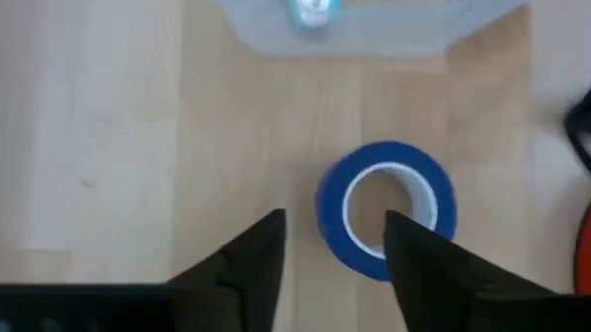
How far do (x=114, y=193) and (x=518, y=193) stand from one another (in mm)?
205

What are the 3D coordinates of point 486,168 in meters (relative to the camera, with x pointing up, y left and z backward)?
(-0.001, -0.100, -0.163)

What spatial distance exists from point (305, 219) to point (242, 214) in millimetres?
31

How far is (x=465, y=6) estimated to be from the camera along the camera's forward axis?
0.169 metres

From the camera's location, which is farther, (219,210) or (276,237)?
(219,210)

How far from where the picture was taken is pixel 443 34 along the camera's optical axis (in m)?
0.167

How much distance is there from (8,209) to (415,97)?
8.09 inches

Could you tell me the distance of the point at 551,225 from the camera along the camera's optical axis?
163mm

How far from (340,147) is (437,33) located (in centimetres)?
8.1

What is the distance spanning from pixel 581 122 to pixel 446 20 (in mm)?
88

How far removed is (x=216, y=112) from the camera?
15.9 centimetres

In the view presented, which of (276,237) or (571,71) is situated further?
(571,71)

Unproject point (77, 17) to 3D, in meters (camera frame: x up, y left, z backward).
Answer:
(0.074, 0.108, -0.159)

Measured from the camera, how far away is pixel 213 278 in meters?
0.061

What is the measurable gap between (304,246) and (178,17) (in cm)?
13.1

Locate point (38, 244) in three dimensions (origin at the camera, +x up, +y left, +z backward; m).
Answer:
(-0.037, 0.120, -0.151)

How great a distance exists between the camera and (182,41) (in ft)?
0.529

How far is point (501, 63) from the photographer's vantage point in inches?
6.60

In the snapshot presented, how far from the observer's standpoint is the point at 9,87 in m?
0.155

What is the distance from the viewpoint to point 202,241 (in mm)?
155

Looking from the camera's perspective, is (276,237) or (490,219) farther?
(490,219)
